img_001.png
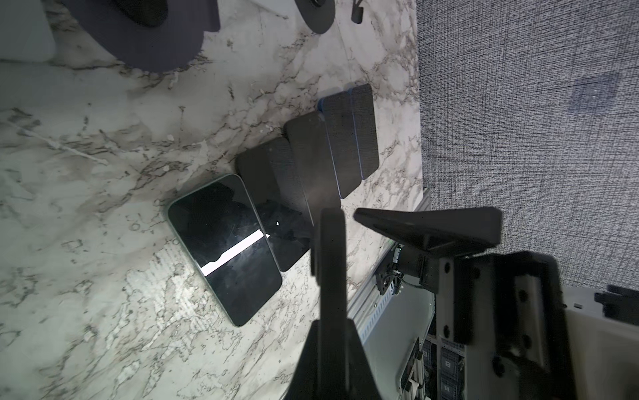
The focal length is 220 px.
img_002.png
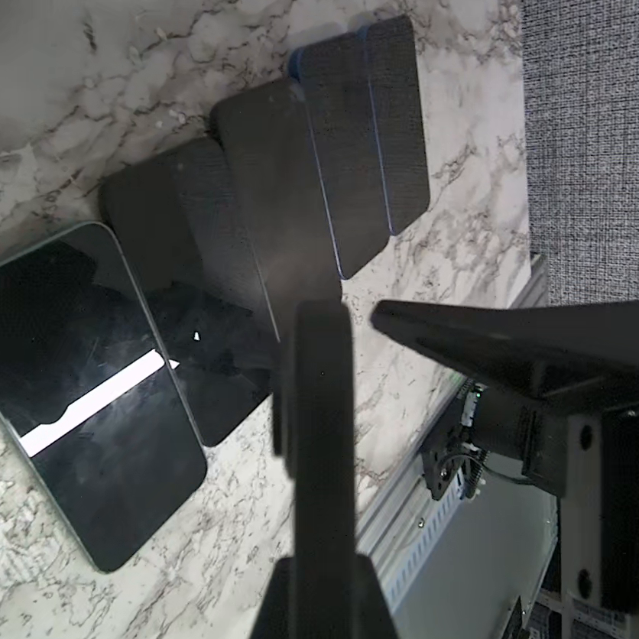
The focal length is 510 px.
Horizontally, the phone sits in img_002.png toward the left.
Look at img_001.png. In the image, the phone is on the left.
